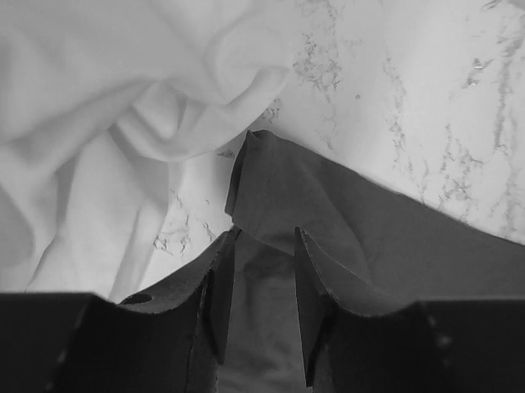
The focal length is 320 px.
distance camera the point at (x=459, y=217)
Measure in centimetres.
28.5 cm.
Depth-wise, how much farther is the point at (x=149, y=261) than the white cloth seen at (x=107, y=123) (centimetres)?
10.9 cm.
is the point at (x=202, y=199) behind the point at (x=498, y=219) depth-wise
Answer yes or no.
No.
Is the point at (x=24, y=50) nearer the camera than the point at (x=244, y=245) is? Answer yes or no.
Yes.
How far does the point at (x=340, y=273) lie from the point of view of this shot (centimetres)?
9.3 cm.
